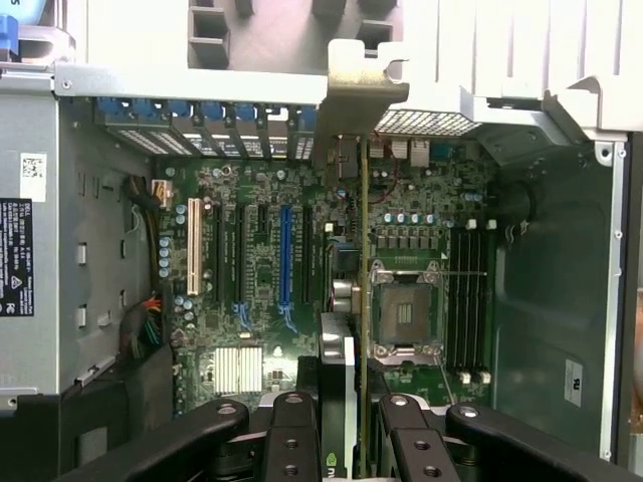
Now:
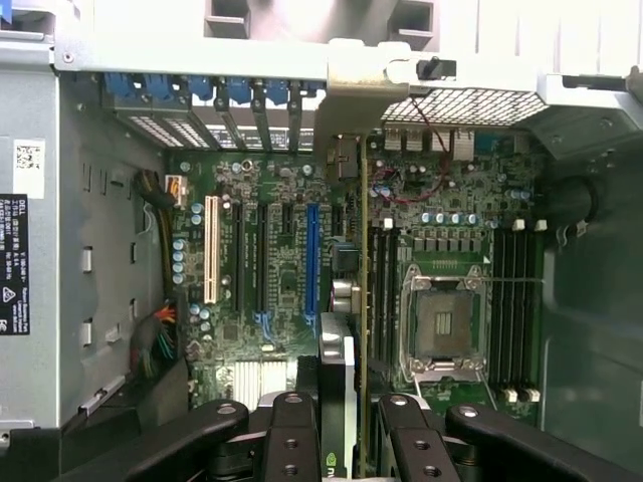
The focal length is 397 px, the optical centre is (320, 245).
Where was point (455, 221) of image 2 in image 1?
[415, 221]
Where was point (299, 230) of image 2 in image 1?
[274, 229]
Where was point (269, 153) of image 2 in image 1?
[246, 159]
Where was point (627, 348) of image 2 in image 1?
[556, 332]
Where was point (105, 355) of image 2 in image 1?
[98, 337]
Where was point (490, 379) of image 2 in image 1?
[447, 363]
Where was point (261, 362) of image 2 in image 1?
[239, 348]
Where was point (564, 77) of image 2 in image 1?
[488, 99]
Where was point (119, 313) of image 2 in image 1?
[110, 302]
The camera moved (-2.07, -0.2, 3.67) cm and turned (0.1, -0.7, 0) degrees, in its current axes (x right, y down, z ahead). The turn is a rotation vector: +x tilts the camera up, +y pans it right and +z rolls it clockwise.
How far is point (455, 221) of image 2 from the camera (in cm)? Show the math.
In image 1: (415, 221)
Lens distortion: small
Without the rotation = (415, 221) rotated by (-0.1, 0.7, 0) degrees = (420, 222)
Disparity in x = 420 - 455 = -35 px
Pixels from centre = 420 - 320 = 100 px
Depth = (focal length × move right - pixels from centre × move ahead) / disparity = (397 × (-2.07) - 100 × 3.67) / (-35) = (-821.79 - 367) / (-35) = -1188.79 / (-35) = 34.0 cm
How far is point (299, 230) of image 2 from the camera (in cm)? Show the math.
In image 1: (274, 229)
Lens distortion: small
Without the rotation = (274, 229) rotated by (-0.1, 0.7, 0) degrees = (279, 230)
Disparity in x = 279 - 299 = -20 px
Pixels from centre = 279 - 320 = -41 px
Depth = (focal length × move right - pixels from centre × move ahead) / disparity = (397 × (-2.07) - (-41) × 3.67) / (-20) = (-821.79 - (-150.47)) / (-20) = -671.32 / (-20) = 33.6 cm
